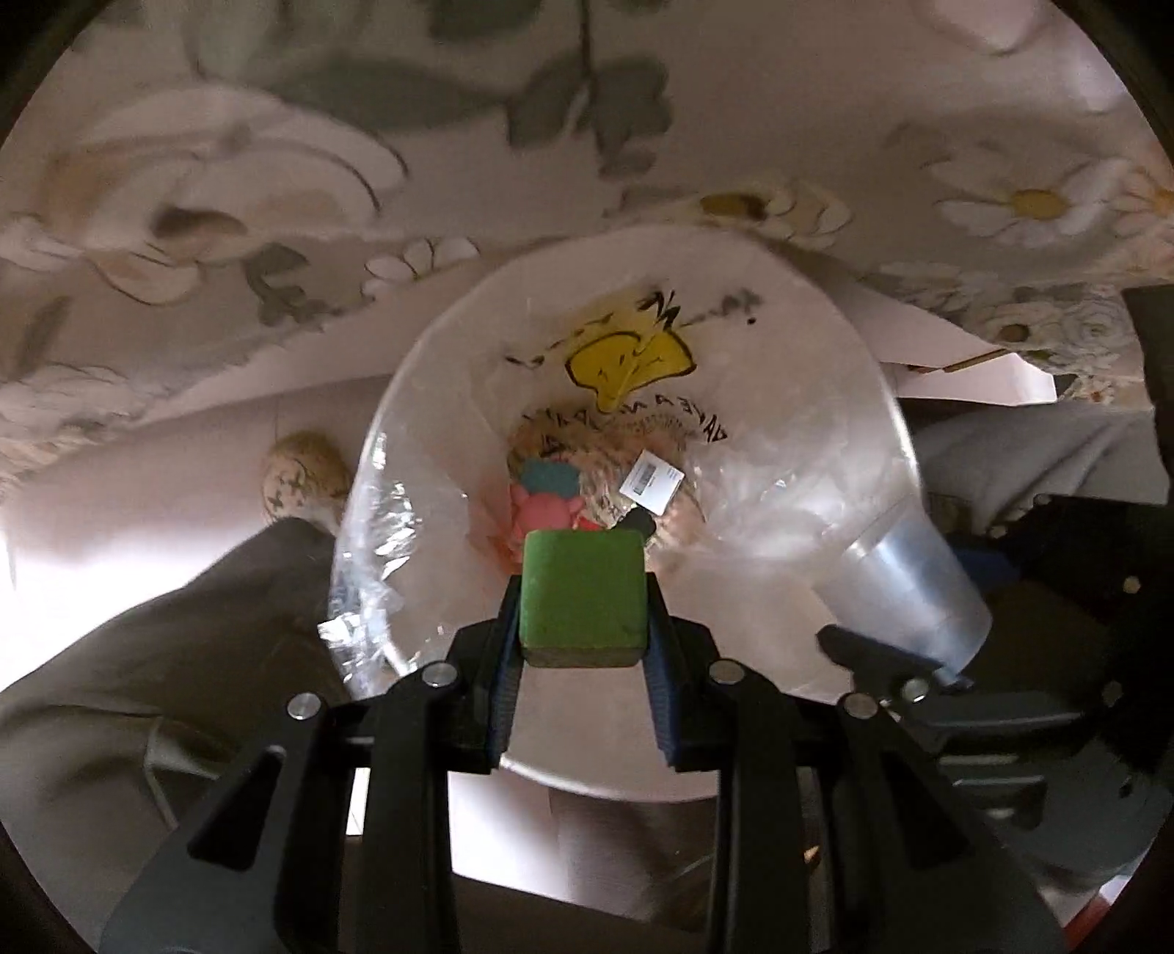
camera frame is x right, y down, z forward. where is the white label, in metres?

0.061, 0.000, 0.382

